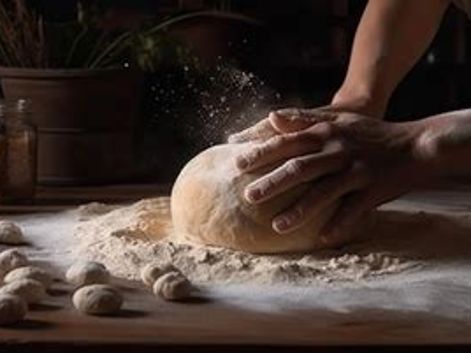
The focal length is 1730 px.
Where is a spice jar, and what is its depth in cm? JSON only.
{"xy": [9, 153], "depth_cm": 197.1}
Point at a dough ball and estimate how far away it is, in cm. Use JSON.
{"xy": [231, 211], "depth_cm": 170.5}
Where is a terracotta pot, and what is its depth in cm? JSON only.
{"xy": [79, 120], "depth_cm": 209.1}
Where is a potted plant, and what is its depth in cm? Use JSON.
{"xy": [62, 67], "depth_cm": 215.8}
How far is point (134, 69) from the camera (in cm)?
212.3
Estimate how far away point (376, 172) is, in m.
1.714
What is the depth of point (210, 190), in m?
1.734
